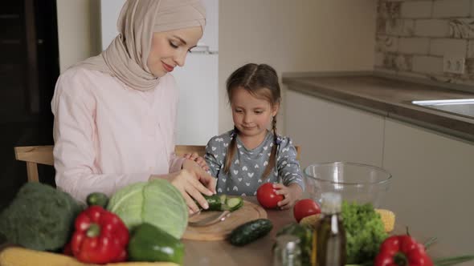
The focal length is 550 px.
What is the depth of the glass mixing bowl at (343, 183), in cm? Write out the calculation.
Edge pixels: (303, 172), (391, 177)
Actual span ≈ 20.8 cm
Span in the image = √((391 − 303)² + (177 − 172)²) = 88 px
Depth = focal length × actual span / span in the image = 550 × 20.8 / 88 = 130.0 cm
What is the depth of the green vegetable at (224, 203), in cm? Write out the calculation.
Edge pixels: (206, 200), (243, 201)
Actual span ≈ 9.1 cm
Span in the image = √((243 − 206)² + (201 − 200)²) = 37 px
Depth = focal length × actual span / span in the image = 550 × 9.1 / 37 = 135.3 cm
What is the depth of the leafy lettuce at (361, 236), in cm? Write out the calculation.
Edge pixels: (365, 203), (364, 263)
Actual span ≈ 11.1 cm
Span in the image = √((365 − 364)² + (263 − 203)²) = 60 px
Depth = focal length × actual span / span in the image = 550 × 11.1 / 60 = 101.8 cm
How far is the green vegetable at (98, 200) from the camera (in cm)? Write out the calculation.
Edge pixels: (86, 198), (108, 201)
Actual span ≈ 4.2 cm
Span in the image = √((108 − 86)² + (201 − 198)²) = 22 px
Depth = focal length × actual span / span in the image = 550 × 4.2 / 22 = 105.0 cm
